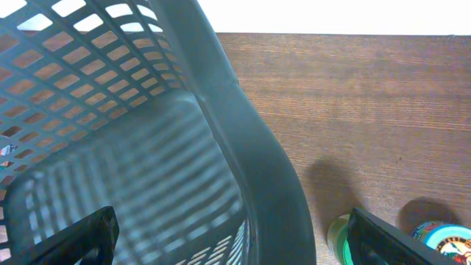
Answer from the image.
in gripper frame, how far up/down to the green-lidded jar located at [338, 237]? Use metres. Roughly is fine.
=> Shift 0.15 metres down.
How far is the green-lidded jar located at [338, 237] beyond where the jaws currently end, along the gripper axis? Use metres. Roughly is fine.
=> That'd be 0.12 metres.
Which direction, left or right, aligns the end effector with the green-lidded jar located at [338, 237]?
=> I'm going with right.
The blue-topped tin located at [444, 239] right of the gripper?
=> yes
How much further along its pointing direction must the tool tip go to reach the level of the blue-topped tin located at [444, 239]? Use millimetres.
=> Estimated 126 millimetres.
